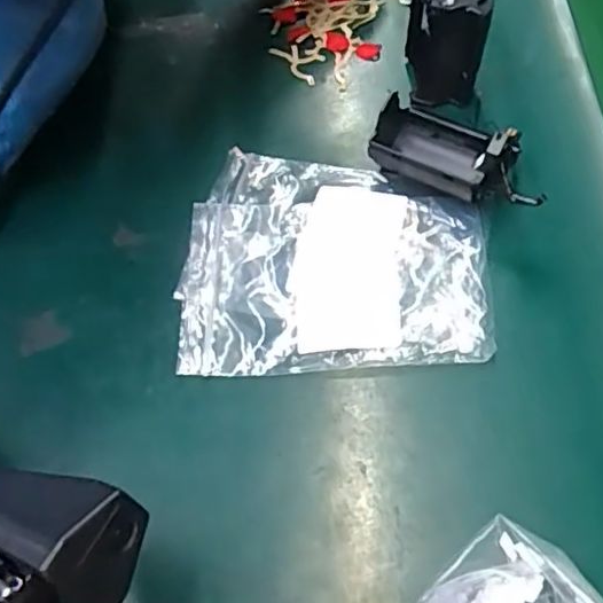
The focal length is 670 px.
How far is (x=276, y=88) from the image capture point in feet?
1.387

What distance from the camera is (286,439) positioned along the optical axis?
0.301 meters

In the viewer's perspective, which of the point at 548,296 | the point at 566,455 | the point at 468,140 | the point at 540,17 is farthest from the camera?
the point at 540,17

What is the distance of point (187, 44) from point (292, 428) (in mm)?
278

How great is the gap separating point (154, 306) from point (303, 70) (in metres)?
0.188

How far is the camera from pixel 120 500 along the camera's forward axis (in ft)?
0.643

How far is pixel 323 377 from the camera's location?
313 mm

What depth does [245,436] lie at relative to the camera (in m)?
0.304

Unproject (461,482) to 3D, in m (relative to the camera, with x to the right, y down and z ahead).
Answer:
(0.068, 0.076, 0.287)

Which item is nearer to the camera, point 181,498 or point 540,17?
point 181,498

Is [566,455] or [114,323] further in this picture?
[114,323]

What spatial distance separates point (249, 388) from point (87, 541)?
135 mm

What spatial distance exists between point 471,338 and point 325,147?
0.480ft

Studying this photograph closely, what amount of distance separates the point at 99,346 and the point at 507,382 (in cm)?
19.7

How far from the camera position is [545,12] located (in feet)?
1.392

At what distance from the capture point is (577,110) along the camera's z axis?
1.262ft

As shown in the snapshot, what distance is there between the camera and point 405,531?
0.279m

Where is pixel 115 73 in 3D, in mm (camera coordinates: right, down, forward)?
(-118, -145, 427)

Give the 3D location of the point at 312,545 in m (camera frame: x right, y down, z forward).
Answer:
(0.005, 0.100, 0.281)

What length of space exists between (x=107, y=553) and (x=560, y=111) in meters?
0.338

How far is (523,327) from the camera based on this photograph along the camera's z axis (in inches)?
12.41

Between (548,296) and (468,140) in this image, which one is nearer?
(548,296)

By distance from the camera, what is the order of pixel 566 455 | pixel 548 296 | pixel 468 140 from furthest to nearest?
pixel 468 140
pixel 548 296
pixel 566 455
